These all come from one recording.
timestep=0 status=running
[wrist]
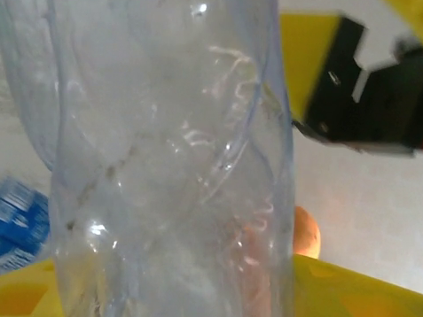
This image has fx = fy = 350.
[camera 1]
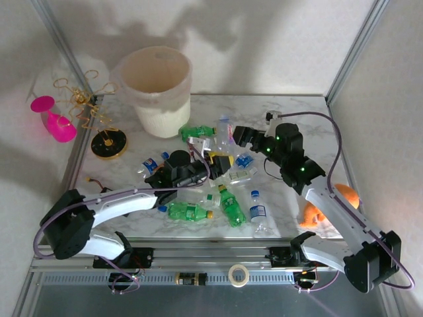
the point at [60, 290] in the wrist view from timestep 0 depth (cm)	6.8
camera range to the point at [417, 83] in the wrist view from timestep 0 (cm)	14.5
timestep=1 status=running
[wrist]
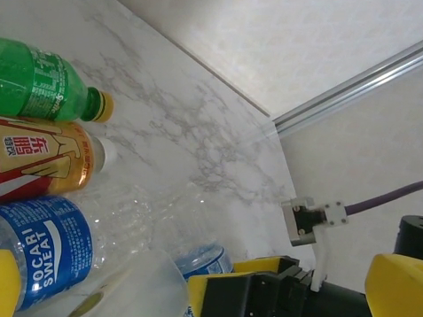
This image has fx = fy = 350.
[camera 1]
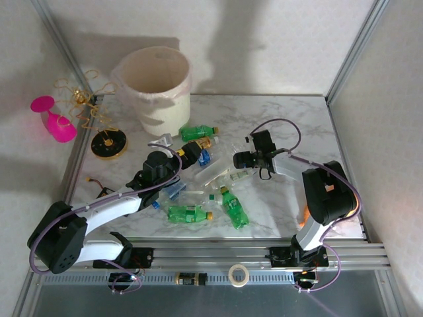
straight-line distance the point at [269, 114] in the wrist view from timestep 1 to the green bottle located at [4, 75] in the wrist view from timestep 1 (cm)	70.1
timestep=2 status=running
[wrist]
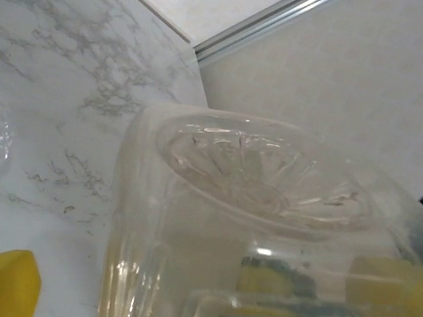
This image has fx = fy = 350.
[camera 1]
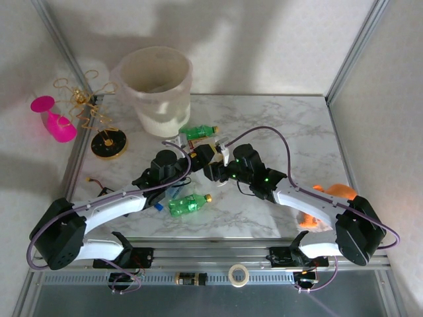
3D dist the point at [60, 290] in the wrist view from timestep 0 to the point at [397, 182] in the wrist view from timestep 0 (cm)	60.0
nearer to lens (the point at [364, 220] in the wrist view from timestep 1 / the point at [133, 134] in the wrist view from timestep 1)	point at [133, 134] in the wrist view from timestep 1
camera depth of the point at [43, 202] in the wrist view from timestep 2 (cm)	30.2
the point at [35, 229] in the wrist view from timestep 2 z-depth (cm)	28.5
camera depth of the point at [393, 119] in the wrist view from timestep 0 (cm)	14.9
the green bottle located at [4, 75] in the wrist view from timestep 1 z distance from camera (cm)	22.1
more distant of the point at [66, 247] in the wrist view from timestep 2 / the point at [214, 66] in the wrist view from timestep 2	point at [214, 66] in the wrist view from timestep 2
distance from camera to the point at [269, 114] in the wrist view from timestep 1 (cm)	86.3
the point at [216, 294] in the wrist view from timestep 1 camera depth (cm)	26.4
